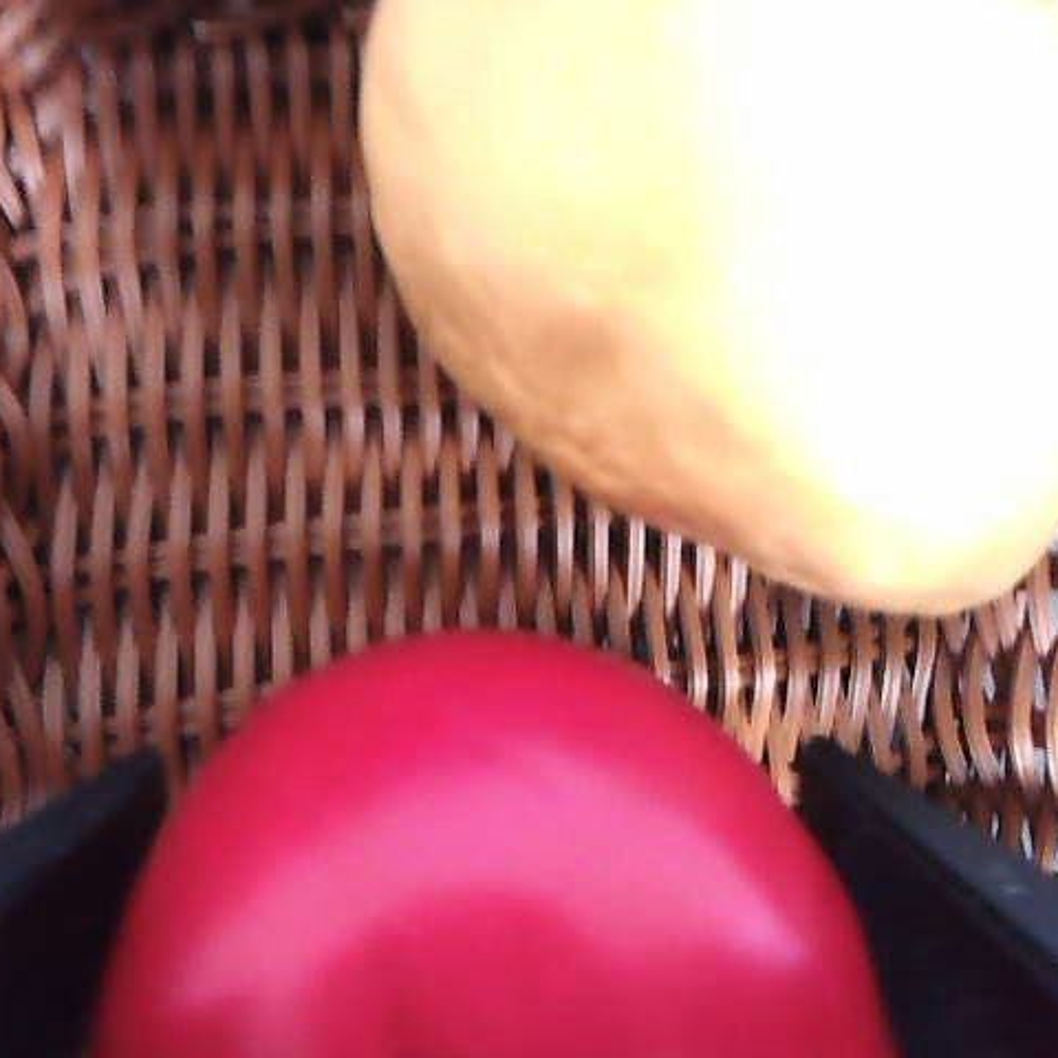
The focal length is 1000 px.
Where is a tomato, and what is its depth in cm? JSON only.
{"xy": [472, 843], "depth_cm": 7.7}
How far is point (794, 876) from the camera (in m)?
0.085
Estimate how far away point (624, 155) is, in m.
0.087
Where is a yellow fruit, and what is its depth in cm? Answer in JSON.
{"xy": [810, 276], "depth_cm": 9.0}
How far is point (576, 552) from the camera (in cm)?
15.3
